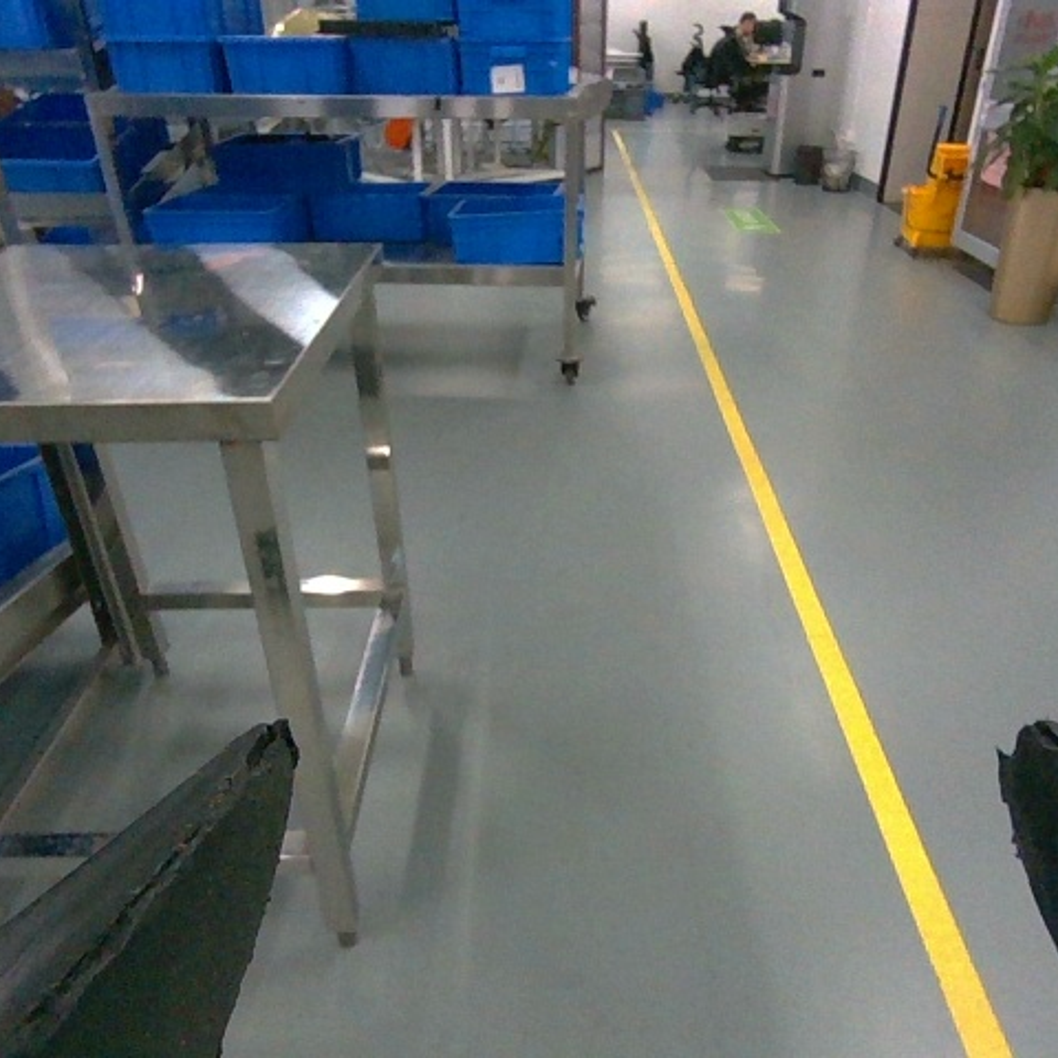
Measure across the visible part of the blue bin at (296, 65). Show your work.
Real size ≈ 35.4 cm
Opposite edges: (228, 65), (349, 65)
Apparent size = 349 − 228 = 121 px
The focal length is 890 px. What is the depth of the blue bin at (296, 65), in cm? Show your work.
Distance from the camera = focal length × real size / apparent size = 890 × 35.4 / 121 = 260.4 cm
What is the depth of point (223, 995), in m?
0.086
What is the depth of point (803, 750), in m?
1.504
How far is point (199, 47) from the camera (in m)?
2.592
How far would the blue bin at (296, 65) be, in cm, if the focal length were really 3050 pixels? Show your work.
Distance from the camera = focal length × real size / apparent size = 3050 × 35.4 / 121 = 892.3 cm
